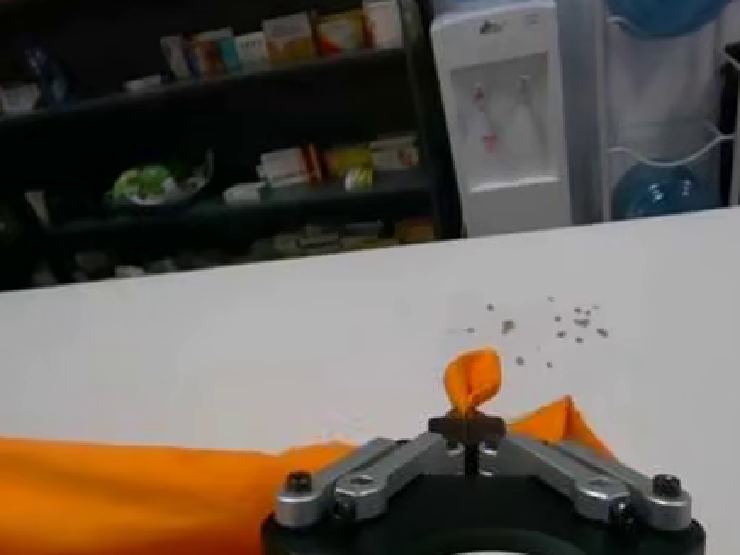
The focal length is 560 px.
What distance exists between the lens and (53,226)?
2.108 m

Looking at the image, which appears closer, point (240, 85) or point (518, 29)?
point (518, 29)

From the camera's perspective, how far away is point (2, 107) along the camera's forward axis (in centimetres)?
208.3

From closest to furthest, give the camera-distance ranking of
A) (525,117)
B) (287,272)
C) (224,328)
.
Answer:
(224,328) → (287,272) → (525,117)

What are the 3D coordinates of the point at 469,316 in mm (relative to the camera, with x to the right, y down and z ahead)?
(79, 31, 436)

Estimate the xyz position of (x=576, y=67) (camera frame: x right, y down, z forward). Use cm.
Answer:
(61.7, -62.9, 162.6)

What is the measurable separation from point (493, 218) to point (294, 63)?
0.694 meters

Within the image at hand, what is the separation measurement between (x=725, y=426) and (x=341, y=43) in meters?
1.613

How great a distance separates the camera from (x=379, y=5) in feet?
4.804

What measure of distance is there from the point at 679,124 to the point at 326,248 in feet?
3.978

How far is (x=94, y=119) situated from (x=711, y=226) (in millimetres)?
2143

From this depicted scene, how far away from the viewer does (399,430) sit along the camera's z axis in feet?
1.158

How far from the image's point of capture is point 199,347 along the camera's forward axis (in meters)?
0.501

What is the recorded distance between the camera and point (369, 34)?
1619mm

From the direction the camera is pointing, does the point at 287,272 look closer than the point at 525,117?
Yes

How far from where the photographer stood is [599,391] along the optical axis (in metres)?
0.332

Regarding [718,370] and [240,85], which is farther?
[240,85]

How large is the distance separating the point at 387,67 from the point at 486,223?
0.600 m

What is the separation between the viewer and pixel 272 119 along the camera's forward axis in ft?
6.389

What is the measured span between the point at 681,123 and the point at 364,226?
1085 millimetres

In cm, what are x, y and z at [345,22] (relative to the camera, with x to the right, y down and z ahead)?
(-6.6, -73.3, 165.2)

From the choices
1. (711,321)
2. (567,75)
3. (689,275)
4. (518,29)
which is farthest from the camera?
(567,75)

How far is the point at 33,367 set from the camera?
0.550 m
